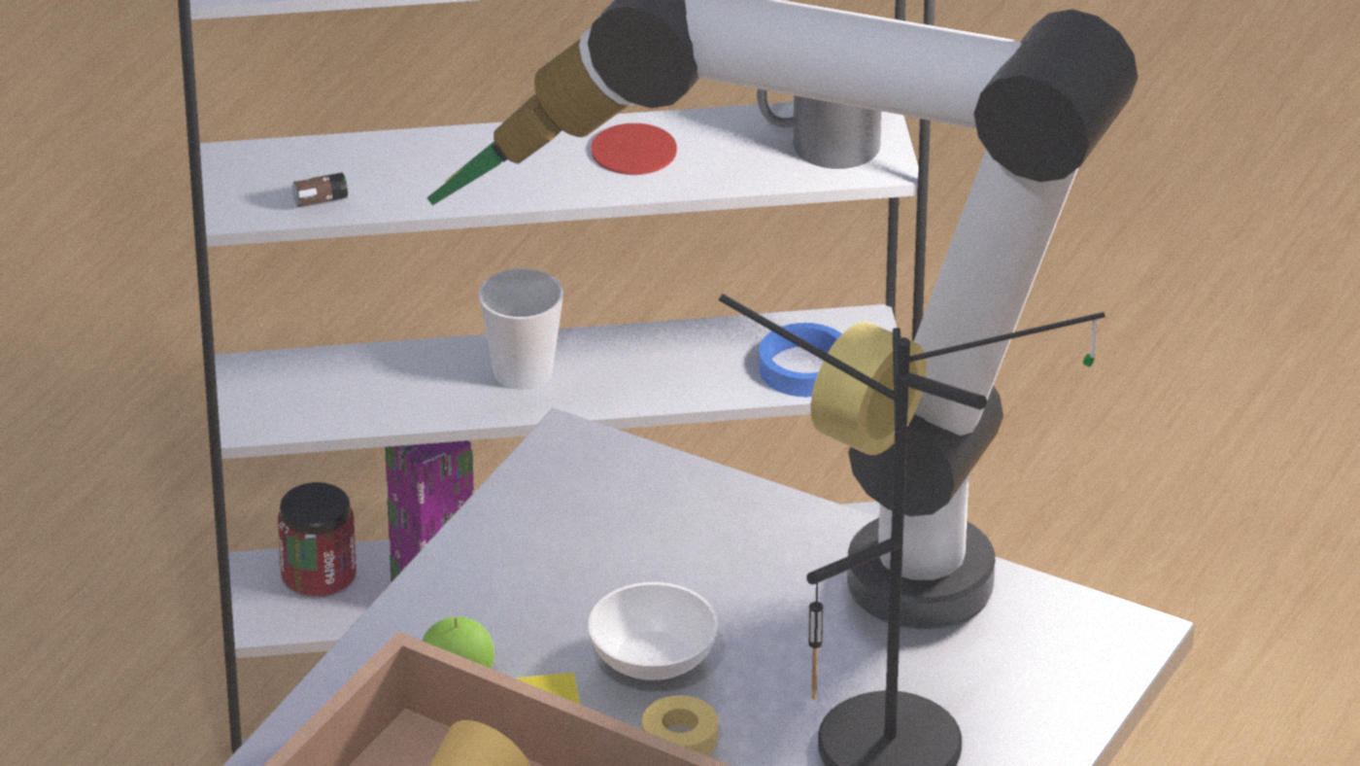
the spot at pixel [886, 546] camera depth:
4.15 meters
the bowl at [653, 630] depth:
4.43 meters
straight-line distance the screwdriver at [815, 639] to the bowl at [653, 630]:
0.35 meters
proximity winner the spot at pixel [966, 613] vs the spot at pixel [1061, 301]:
The spot at pixel [966, 613]
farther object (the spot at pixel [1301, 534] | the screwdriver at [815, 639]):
The spot at pixel [1301, 534]
